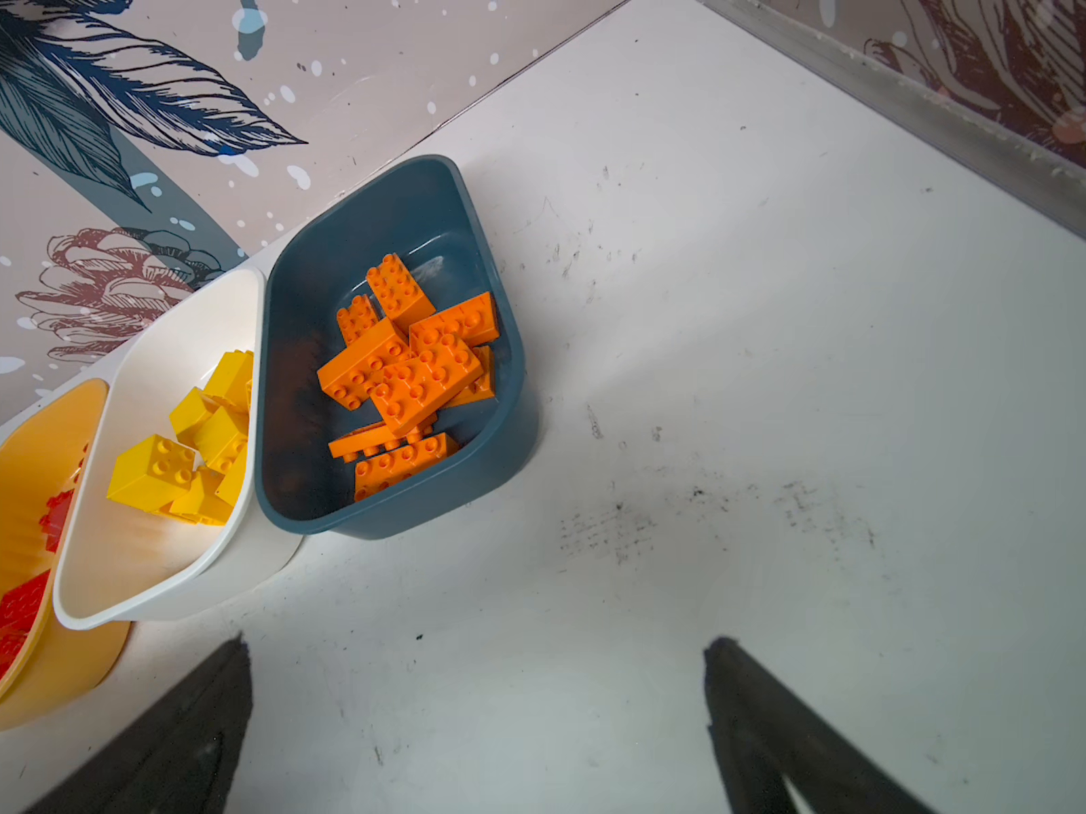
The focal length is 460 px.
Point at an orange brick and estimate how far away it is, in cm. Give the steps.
Location: (378, 349)
Endpoints: (329, 395), (402, 334)
Span in pixels = sqrt((402 - 329)^2 + (395 - 334)^2) = 95 px
Real span: about 6.4 cm
Distance from the camera = focal length * real span / span in pixels = 460 * 6.4 / 95 = 31.0 cm
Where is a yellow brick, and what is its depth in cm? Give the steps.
Location: (151, 470)
Endpoints: (116, 461), (189, 485)
Span in pixels = sqrt((189 - 116)^2 + (485 - 461)^2) = 77 px
Real span: about 5.2 cm
Distance from the camera = focal length * real span / span in pixels = 460 * 5.2 / 77 = 31.1 cm
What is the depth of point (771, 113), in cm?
29.8
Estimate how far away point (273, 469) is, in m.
0.262
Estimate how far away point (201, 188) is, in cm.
50.5
